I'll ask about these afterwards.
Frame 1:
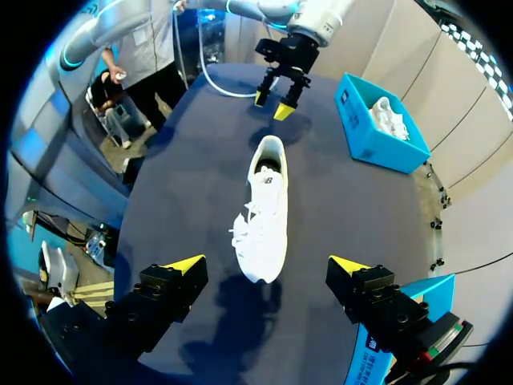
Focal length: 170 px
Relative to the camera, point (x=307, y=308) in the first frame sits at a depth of 30.6 cm.
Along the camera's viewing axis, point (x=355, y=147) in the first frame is 46.2 cm out.
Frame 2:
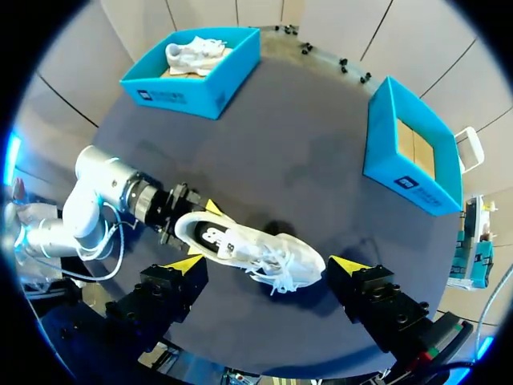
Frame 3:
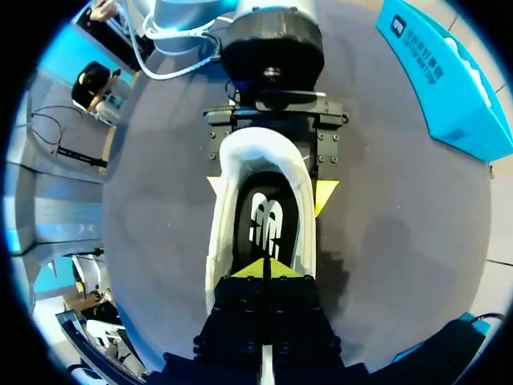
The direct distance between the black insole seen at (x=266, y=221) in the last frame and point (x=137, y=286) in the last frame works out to 29.2 cm.
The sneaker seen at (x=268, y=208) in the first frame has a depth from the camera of 29.9 cm.
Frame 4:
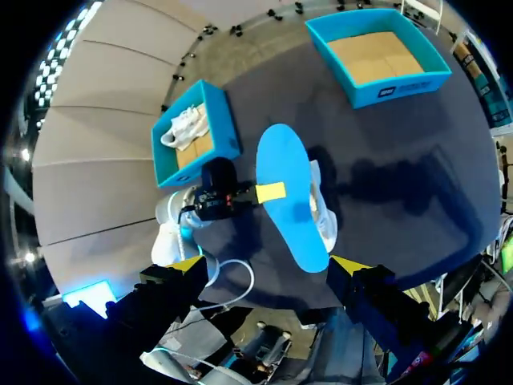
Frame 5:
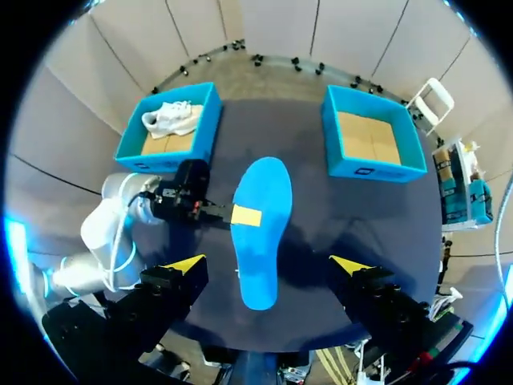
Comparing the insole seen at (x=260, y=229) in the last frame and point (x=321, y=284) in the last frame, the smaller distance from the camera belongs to the insole seen at (x=260, y=229) in the last frame.
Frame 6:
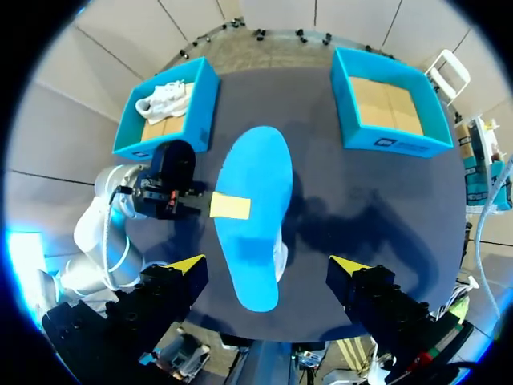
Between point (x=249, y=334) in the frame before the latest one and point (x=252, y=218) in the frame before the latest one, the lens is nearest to point (x=252, y=218) in the frame before the latest one.
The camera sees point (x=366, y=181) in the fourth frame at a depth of 43.0 cm.
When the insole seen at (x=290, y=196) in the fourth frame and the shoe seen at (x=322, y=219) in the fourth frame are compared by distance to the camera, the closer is the insole.
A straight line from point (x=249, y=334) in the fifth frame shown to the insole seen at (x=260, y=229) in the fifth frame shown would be 46.3 cm long.
